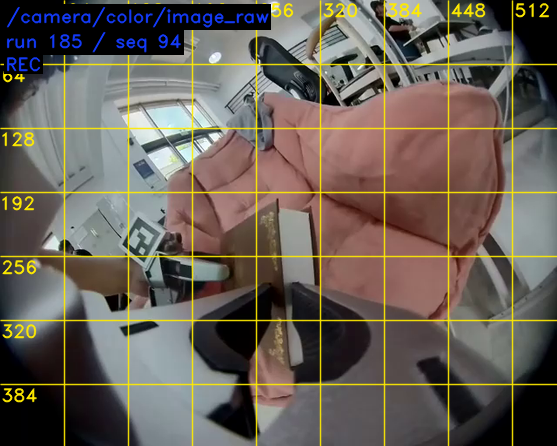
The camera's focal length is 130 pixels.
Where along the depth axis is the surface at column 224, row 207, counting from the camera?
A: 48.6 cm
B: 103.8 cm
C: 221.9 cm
A
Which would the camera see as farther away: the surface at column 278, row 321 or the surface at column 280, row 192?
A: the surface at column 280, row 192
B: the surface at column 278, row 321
A
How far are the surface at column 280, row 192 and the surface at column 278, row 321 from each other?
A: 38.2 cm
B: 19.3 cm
A
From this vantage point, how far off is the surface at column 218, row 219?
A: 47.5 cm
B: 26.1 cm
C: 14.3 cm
A
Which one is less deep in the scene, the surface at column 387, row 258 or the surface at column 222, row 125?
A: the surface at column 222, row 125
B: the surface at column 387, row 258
B
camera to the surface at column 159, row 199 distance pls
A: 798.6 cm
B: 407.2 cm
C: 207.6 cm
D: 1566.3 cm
C
